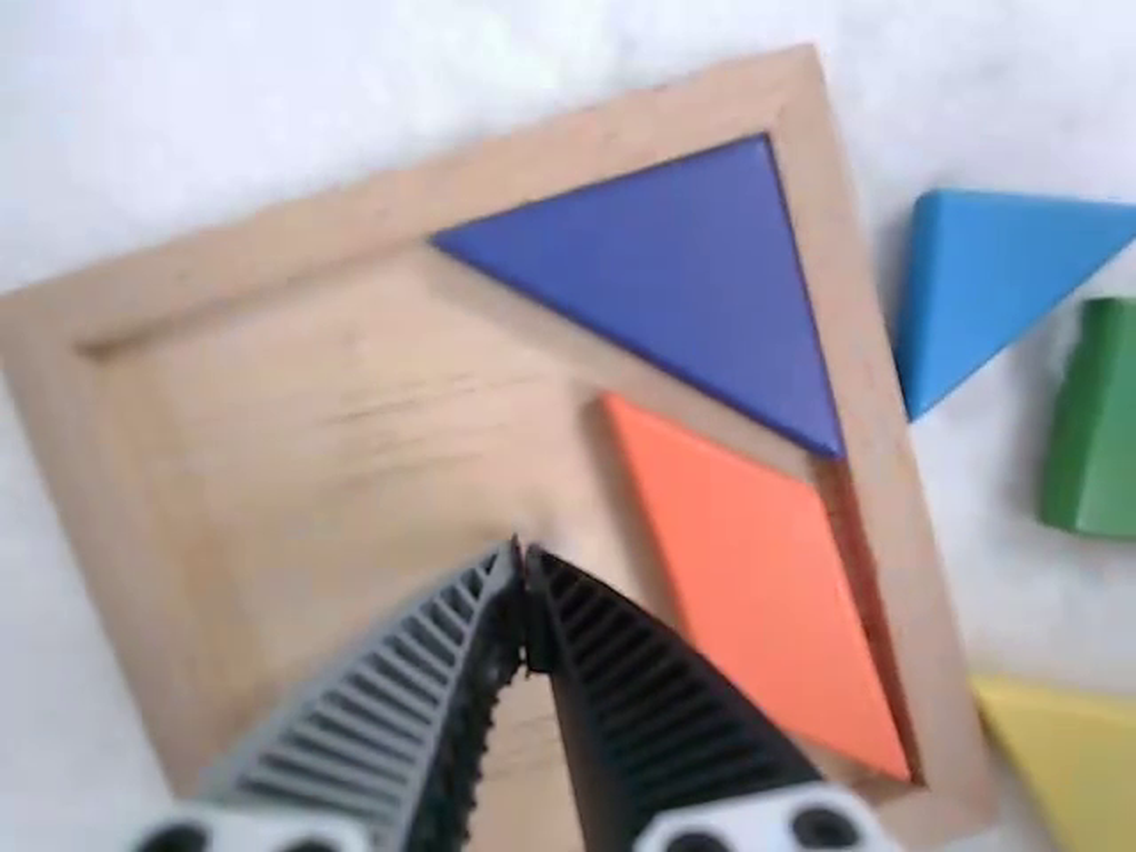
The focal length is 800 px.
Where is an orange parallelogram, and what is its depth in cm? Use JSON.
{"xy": [757, 597], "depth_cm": 12.0}
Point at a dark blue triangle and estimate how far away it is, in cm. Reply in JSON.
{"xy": [684, 277], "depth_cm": 11.3}
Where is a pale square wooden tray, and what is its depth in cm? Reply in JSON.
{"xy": [444, 203], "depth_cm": 11.1}
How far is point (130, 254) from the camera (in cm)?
11.1
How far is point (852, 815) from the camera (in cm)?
7.5
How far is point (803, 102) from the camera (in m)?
0.111
